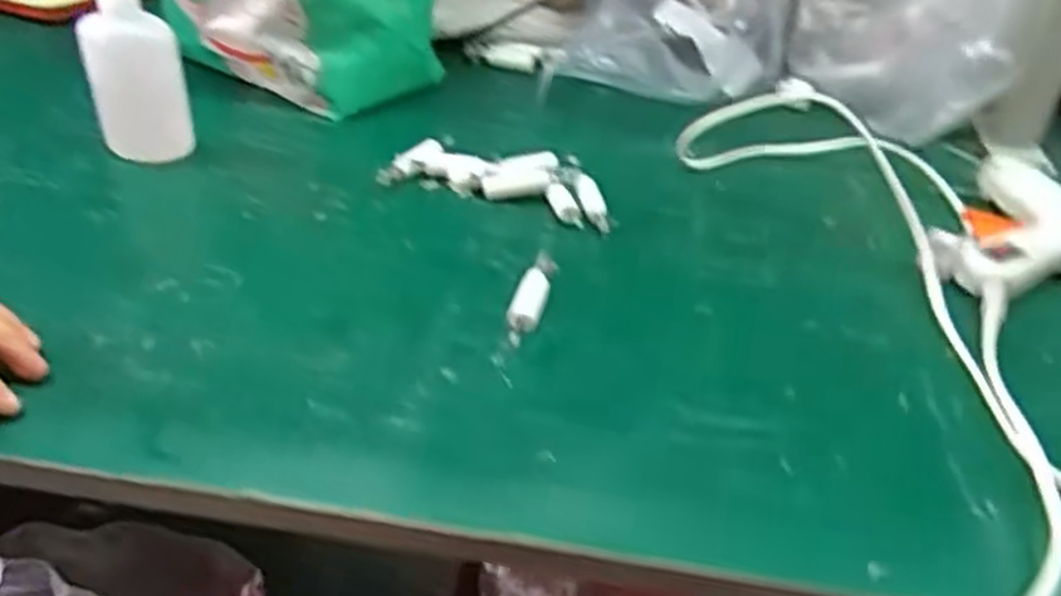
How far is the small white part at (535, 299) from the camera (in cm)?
44.1
